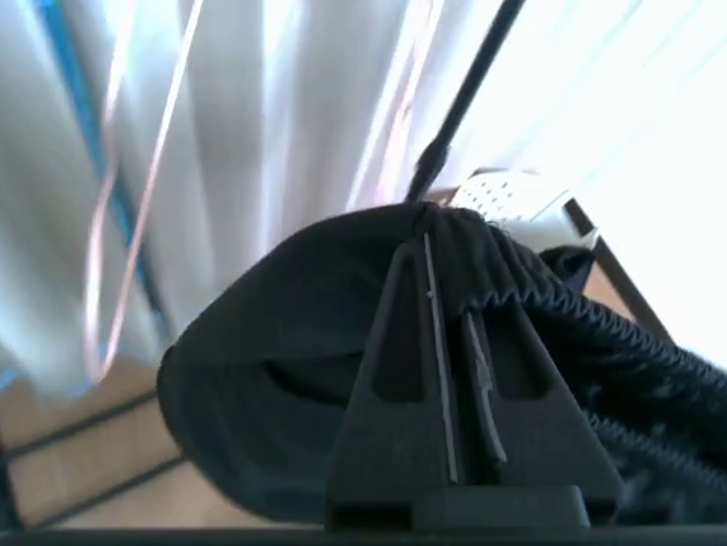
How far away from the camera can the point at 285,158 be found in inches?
35.35

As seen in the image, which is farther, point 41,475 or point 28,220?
point 41,475

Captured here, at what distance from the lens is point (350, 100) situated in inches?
31.45

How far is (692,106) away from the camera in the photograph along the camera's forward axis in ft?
4.229

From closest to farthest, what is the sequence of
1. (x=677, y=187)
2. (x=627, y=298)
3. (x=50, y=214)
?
(x=50, y=214), (x=677, y=187), (x=627, y=298)

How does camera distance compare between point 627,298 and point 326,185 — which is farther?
point 627,298

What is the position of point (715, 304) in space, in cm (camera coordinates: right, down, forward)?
(106.1, 9.4, 140.9)

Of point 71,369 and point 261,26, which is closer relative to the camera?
point 261,26

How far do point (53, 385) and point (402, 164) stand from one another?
0.885 meters

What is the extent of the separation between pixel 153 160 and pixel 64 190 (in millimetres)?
120

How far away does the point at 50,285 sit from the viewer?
907 millimetres

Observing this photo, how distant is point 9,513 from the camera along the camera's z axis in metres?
1.050

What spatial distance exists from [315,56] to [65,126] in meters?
0.333

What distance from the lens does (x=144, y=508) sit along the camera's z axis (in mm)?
1113

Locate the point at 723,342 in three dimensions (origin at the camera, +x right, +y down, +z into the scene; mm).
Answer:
(1095, 211, 1419)

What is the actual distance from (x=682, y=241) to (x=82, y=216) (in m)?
1.545

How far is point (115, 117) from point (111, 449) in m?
0.847

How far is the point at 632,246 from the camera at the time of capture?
5.281 ft

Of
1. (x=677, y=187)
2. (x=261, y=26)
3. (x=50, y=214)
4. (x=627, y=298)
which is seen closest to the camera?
(x=261, y=26)

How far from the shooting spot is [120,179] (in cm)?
68.9

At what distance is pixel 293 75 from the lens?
0.716 meters

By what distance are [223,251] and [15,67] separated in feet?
1.863

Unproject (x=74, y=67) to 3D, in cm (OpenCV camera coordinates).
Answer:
(-30.0, -21.4, 54.1)
